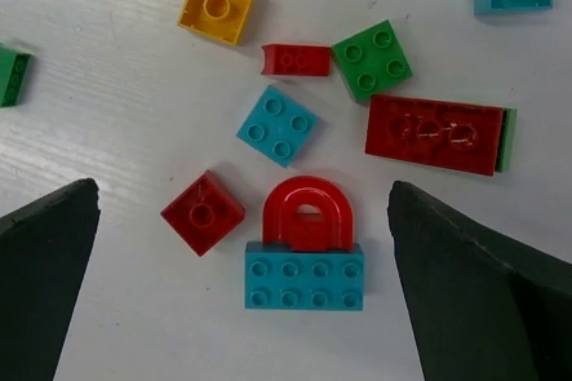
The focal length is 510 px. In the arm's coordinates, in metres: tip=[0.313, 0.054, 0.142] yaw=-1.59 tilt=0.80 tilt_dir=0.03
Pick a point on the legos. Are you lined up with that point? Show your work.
Legos: pixel (276, 124)
Going straight down, the gripper lands at: (261, 147)
Gap right in the picture ≈ 0.008 m
Gap up in the picture ≈ 0.011 m
Picture right, in the arm's axes = (cos(yaw), sin(yaw)) = (cos(-1.59), sin(-1.59)) = (-0.019, -1.000)
Picture up, in the arm's axes = (-sin(yaw), cos(yaw)) = (1.000, -0.019)
Move = gap right · picture right + gap up · picture up = 0.008 · (-0.019, -1.000) + 0.011 · (1.000, -0.019) = (0.011, -0.008) m
Target = tip + move = (0.313, 0.054) + (0.011, -0.008) = (0.324, 0.046) m
Length of the move = √(0.011² + (-0.008)²) = 0.014 m
Lined up (within 0.02 m)? 0.014 < 0.02, so yes
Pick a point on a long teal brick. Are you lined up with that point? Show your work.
Long teal brick: pixel (305, 277)
Going straight down, the gripper lands at: (261, 147)
Gap right in the picture ≈ 0.023 m
Gap up in the picture ≈ -0.070 m
Picture right, in the arm's axes = (cos(yaw), sin(yaw)) = (cos(-1.59), sin(-1.59)) = (-0.019, -1.000)
Picture up, in the arm's axes = (-sin(yaw), cos(yaw)) = (1.000, -0.019)
Move = gap right · picture right + gap up · picture up = 0.023 · (-0.019, -1.000) + (-0.070) · (1.000, -0.019) = (-0.070, -0.022) m
Target = tip + move = (0.313, 0.054) + (-0.070, -0.022) = (0.243, 0.032) m
Length of the move = √((-0.070)² + (-0.022)²) = 0.073 m
Lined up (within 0.02 m)? 0.073 ≥ 0.02, so no
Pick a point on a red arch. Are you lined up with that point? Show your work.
Red arch: pixel (307, 213)
Going straight down, the gripper lands at: (261, 147)
Gap right in the picture ≈ 0.025 m
Gap up in the picture ≈ -0.039 m
Picture right, in the arm's axes = (cos(yaw), sin(yaw)) = (cos(-1.59), sin(-1.59)) = (-0.019, -1.000)
Picture up, in the arm's axes = (-sin(yaw), cos(yaw)) = (1.000, -0.019)
Move = gap right · picture right + gap up · picture up = 0.025 · (-0.019, -1.000) + (-0.039) · (1.000, -0.019) = (-0.039, -0.024) m
Target = tip + move = (0.313, 0.054) + (-0.039, -0.024) = (0.274, 0.030) m
Length of the move = √((-0.039)² + (-0.024)²) = 0.046 m
Lined up (within 0.02 m)? 0.046 ≥ 0.02, so no
